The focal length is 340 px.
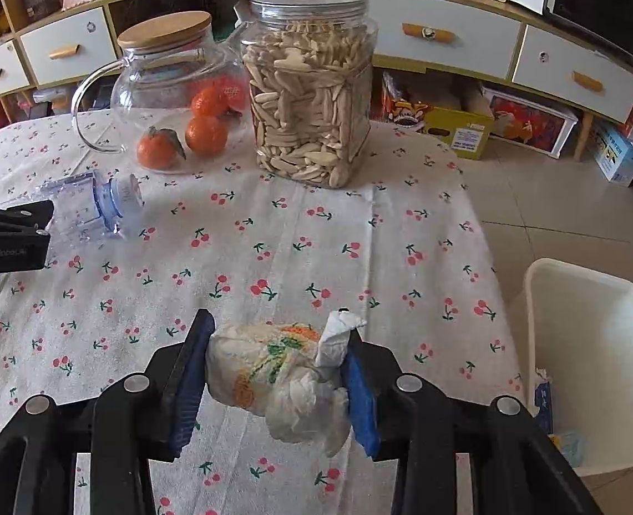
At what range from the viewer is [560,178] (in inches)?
32.01

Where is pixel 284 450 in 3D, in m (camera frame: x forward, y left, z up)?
(0.168, 0.015, -0.107)

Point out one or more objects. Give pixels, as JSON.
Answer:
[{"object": "white bin", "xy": [592, 361]}]

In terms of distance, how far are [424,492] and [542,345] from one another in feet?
1.63

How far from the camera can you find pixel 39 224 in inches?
6.14

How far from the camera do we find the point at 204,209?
26.5 cm

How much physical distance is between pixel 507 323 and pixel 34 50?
1264 mm

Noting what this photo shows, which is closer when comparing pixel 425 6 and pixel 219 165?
pixel 219 165

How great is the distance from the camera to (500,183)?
0.78 metres

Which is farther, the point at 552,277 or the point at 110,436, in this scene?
the point at 552,277

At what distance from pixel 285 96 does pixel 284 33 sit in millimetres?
47

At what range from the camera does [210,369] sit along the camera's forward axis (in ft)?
0.33

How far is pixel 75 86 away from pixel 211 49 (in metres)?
0.94

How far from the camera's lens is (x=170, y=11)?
0.65 metres

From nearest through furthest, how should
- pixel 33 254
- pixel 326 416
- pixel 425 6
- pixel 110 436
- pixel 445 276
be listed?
1. pixel 110 436
2. pixel 326 416
3. pixel 33 254
4. pixel 445 276
5. pixel 425 6

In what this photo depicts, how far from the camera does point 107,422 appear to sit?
2.25 inches

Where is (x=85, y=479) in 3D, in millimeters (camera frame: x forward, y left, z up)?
(140, 134, -141)

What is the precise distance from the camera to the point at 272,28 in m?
0.19
